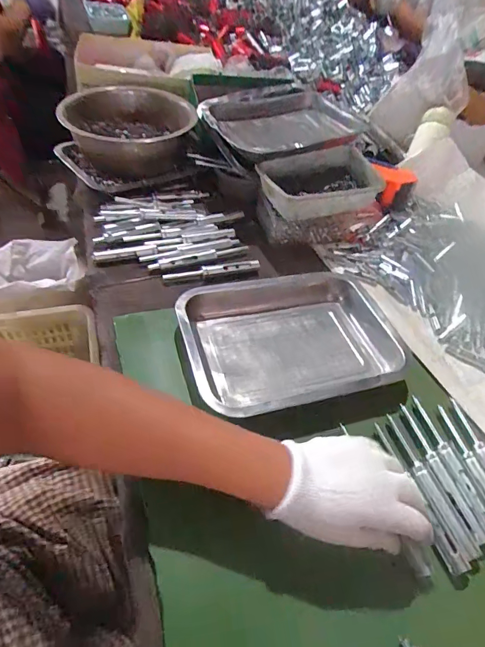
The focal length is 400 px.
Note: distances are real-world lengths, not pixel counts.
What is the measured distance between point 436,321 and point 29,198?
162.2 cm

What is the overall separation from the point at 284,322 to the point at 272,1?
3.868ft

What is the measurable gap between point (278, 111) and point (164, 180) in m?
0.265

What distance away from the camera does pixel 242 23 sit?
4.383 feet

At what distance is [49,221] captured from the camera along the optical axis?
1.650 metres

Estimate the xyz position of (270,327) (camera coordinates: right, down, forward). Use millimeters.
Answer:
(37, 6, 524)

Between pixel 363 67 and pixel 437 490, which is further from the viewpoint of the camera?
pixel 363 67

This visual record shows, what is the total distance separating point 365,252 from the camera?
63.8 centimetres

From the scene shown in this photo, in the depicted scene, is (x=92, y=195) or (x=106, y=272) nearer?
(x=106, y=272)

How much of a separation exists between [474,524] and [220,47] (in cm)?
142.2

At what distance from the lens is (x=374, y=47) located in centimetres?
108.5

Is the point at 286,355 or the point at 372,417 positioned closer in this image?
the point at 372,417

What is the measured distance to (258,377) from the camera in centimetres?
47.1

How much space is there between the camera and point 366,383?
1.455 feet

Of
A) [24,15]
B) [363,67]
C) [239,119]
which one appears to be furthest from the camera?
[24,15]

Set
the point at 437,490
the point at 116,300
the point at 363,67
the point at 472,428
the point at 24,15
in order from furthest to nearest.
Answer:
the point at 24,15
the point at 363,67
the point at 116,300
the point at 472,428
the point at 437,490

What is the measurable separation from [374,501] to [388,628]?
10.6 centimetres

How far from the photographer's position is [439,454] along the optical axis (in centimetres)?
41.8

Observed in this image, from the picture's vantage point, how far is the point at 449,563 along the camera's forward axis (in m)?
0.354

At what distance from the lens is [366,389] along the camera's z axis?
1.449 feet

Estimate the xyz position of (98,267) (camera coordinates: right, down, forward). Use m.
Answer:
(-0.201, -0.079, 0.561)

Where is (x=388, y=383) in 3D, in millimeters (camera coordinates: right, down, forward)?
(163, 67, 450)

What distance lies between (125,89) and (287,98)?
0.310 meters
